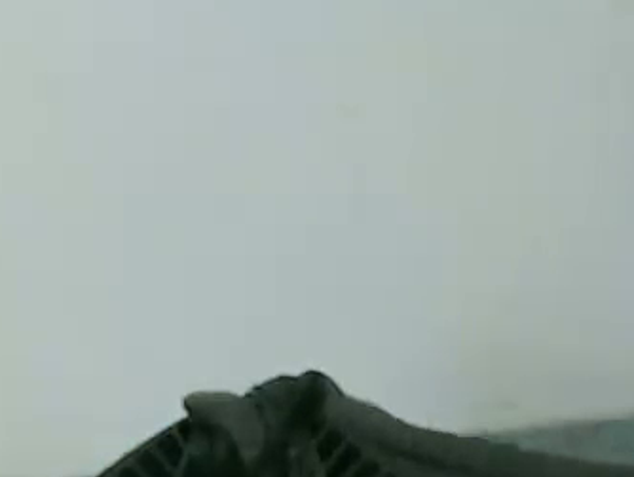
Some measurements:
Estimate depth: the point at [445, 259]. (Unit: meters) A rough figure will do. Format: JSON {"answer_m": 0.58}
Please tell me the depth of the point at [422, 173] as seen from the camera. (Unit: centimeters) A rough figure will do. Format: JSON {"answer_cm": 54}
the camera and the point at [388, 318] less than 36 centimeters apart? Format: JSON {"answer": false}
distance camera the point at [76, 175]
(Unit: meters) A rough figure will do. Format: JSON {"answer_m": 0.51}
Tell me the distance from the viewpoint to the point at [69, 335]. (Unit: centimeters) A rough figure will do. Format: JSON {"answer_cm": 56}
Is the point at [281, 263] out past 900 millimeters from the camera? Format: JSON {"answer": false}
